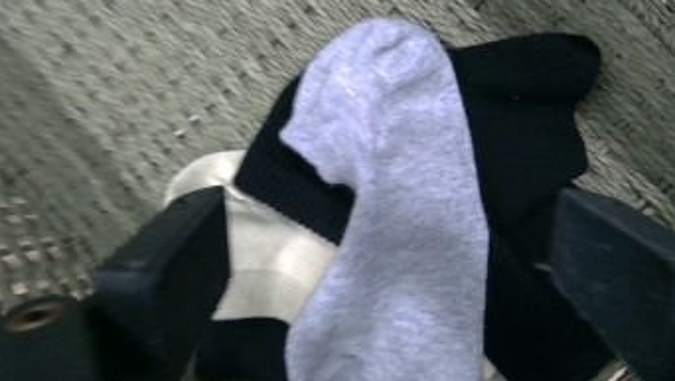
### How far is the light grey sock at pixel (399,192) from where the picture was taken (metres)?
0.135

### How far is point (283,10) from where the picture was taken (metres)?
0.187

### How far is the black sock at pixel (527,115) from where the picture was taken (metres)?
0.153

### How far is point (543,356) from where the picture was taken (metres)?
0.143

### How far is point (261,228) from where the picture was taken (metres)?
0.168

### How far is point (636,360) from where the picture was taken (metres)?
0.069

